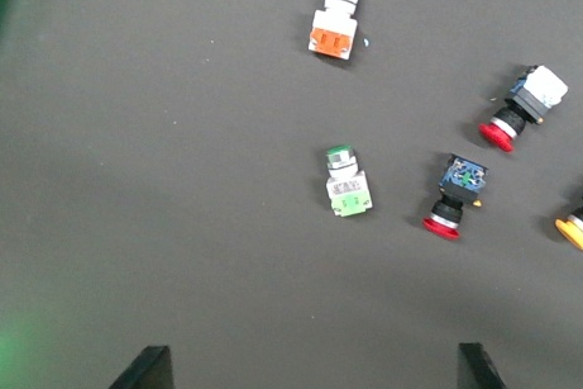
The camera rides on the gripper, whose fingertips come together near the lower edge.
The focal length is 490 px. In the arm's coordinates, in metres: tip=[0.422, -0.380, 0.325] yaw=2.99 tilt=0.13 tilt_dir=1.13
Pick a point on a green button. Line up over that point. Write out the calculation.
Green button: pixel (347, 185)
Going straight down, the gripper lands at: (349, 187)
Offset right in the picture: about -0.001 m
Offset up in the picture: about 0.002 m
Picture right, in the arm's axes = (cos(yaw), sin(yaw)) = (cos(2.99), sin(2.99)) = (-0.989, 0.151)
Picture up, in the arm's axes = (-sin(yaw), cos(yaw)) = (-0.151, -0.989)
Move = offset right * picture right + offset up * picture up = -0.001 * (-0.989, 0.151) + 0.002 * (-0.151, -0.989) = (0.001, -0.002) m
Goal = tip + move = (0.422, -0.380) + (0.001, -0.002) = (0.423, -0.382) m
Length of the move = sqrt(0.001^2 + (-0.002)^2) = 0.002 m
Lined up already (within 0.02 m)? 0.002 < 0.02, so yes
